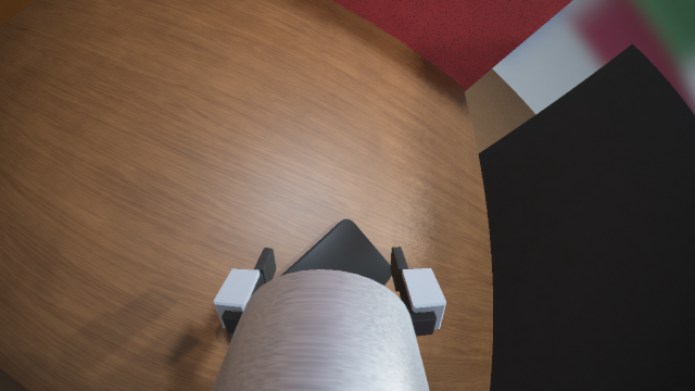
(1) If you measured from the camera, would the spot at (x=604, y=231) or the spot at (x=200, y=97) be closer? Reply in plain English.
Solution: The spot at (x=200, y=97) is in front.
(2) camera to the spot at (x=130, y=15) distance pls
Reply in plain English.
Solution: Maybe 0.238 meters.
(3) How far is the spot at (x=433, y=110) from where the picture was taken? Reply in plain English.
Solution: About 0.482 meters.
(4) What is the range offset of the spot at (x=427, y=2) behind the spot at (x=342, y=75)? Reply in plain English.
Solution: 0.082 meters behind.
(5) From the camera, how far is the spot at (x=415, y=13)? Reply in plain English.
Solution: Its depth is about 0.495 meters.
(6) The spot at (x=342, y=75) and the spot at (x=427, y=2): distance? Reply in plain English.
Solution: Close to 0.296 meters.
(7) what is distance between the spot at (x=604, y=231) and the spot at (x=200, y=97)
Reply in plain English.
Solution: Somewhere around 0.707 meters.
